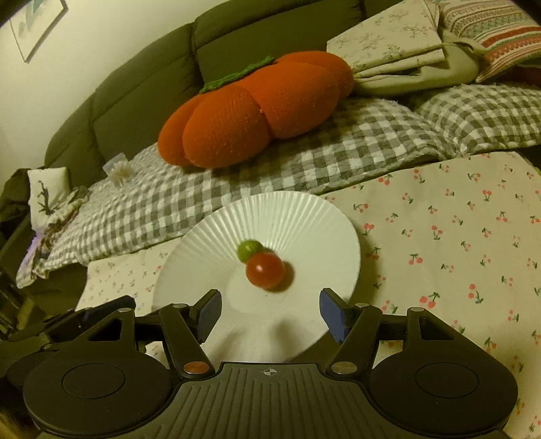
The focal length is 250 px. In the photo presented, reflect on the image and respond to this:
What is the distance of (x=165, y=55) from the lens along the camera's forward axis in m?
0.705

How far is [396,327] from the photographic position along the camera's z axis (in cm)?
7.9

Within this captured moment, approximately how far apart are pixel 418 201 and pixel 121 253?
1.634ft

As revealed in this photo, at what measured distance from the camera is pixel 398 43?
332 millimetres

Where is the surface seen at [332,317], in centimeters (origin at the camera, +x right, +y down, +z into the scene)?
(2.8, 3.8, 10.7)

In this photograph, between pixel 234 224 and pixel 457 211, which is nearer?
pixel 457 211

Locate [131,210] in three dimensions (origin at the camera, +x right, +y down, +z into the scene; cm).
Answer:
(-26.3, -4.3, 42.2)

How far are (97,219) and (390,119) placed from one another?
23.72 inches

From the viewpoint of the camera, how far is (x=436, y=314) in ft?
0.531

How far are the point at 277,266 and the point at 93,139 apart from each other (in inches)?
45.69

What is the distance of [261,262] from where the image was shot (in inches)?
9.25

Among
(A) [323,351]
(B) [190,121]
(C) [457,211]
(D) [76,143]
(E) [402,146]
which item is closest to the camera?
(A) [323,351]

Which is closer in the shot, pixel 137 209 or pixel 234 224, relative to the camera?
pixel 234 224

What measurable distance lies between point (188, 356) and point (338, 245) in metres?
0.178

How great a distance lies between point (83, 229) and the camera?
489 millimetres

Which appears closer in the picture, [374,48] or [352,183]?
[352,183]

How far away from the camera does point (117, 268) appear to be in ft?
1.358

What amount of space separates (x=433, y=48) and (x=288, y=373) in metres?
0.508

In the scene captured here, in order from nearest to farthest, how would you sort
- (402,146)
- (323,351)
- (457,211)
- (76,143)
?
(323,351)
(457,211)
(402,146)
(76,143)

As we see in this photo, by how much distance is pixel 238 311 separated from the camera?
240 millimetres

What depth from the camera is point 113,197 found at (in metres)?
0.512

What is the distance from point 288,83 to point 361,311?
0.302 metres

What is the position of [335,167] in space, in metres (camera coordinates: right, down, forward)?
(0.082, -0.084, 0.308)
